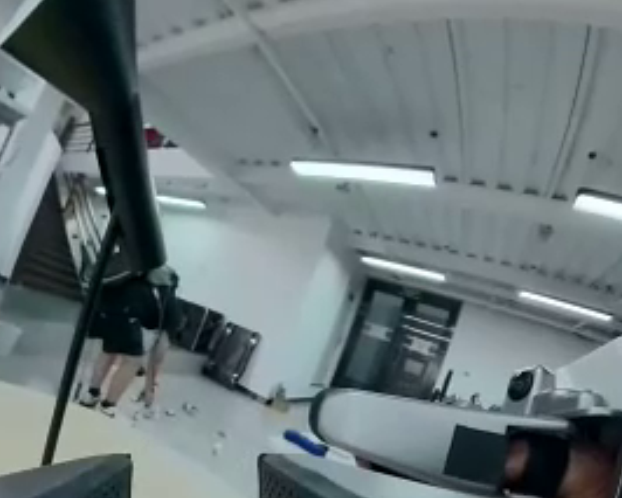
- Camera distance of the desk lamp located at (101, 78)? In m, please. Digits only.
= 0.22
- Camera distance of the surface at (181, 368)? In m, please. Digits only.
= 4.28
- Camera distance of the surface at (242, 340)? In m, please. Digits only.
= 4.73
- Camera distance of the surface at (213, 183)? In m, please. Digits only.
= 4.91
